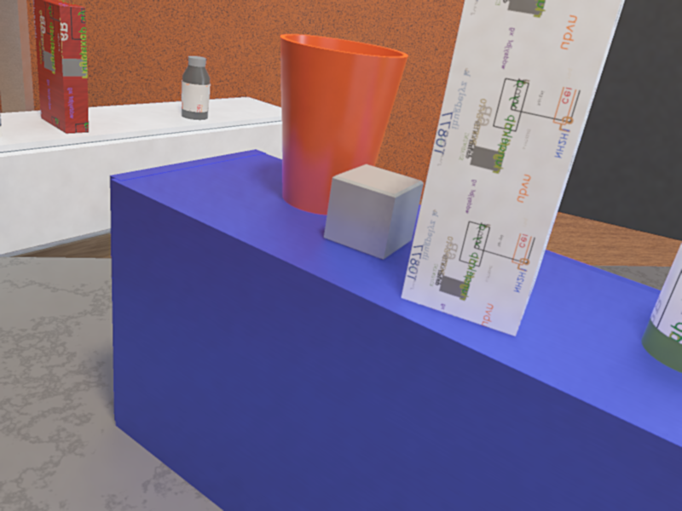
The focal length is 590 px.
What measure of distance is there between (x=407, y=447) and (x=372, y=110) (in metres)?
0.215

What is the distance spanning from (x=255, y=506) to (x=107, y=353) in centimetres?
26.9

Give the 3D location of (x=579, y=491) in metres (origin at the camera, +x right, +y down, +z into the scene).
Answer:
(0.112, 0.111, 0.278)

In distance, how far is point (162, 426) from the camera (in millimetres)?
480

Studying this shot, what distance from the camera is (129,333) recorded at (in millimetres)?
472

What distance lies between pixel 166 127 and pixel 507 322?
32.45 inches

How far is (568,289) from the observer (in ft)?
1.216

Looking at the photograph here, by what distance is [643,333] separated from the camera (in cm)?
33.2

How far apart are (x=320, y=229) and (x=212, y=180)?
112 mm

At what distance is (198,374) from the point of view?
0.431m

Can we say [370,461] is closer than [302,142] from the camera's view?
Yes

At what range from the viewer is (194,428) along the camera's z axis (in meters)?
0.453

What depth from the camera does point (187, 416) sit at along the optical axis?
454 mm

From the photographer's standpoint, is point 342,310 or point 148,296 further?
point 148,296

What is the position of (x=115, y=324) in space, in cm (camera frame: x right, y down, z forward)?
(-18.3, 5.6, 48.0)

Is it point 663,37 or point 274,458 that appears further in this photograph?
point 663,37

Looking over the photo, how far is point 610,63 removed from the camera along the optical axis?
0.768 metres
